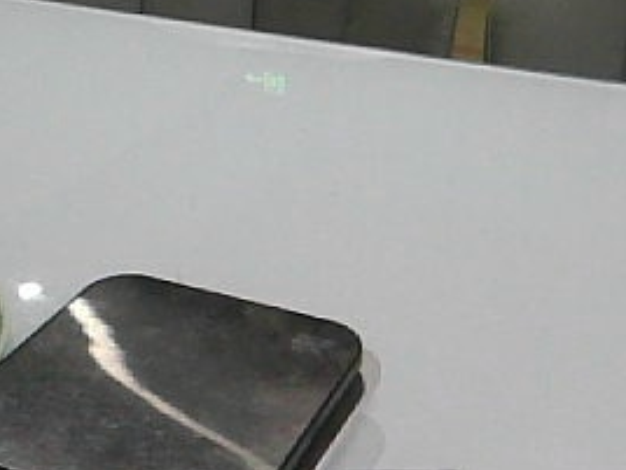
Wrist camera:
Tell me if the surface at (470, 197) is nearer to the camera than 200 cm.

yes

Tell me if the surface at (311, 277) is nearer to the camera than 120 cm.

yes

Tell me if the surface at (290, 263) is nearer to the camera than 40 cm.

no

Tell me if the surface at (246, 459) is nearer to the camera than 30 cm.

no

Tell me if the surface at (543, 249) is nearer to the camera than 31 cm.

no

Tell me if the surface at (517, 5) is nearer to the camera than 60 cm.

no

